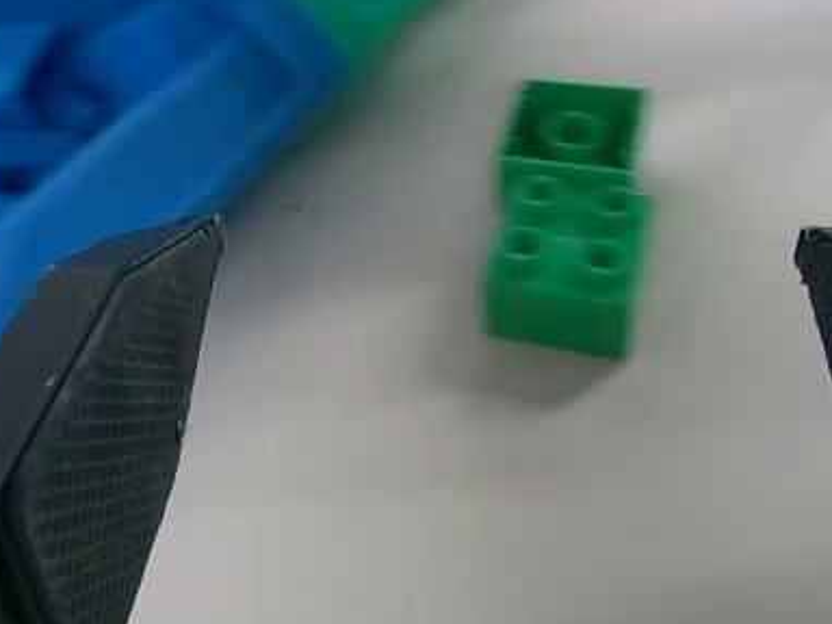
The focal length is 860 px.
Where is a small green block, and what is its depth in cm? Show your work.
Position in the image: (575, 131)
Edges: (509, 138), (638, 148)
Size in pixels = sqrt((638 - 509)**2 + (148 - 138)**2) = 129 px
Real size ~ 3.2 cm
Depth = focal length * real size / size in pixels = 860 * 3.2 / 129 = 21.3 cm
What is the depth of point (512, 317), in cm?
18.3
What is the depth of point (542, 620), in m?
0.14
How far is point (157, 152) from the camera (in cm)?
18.3
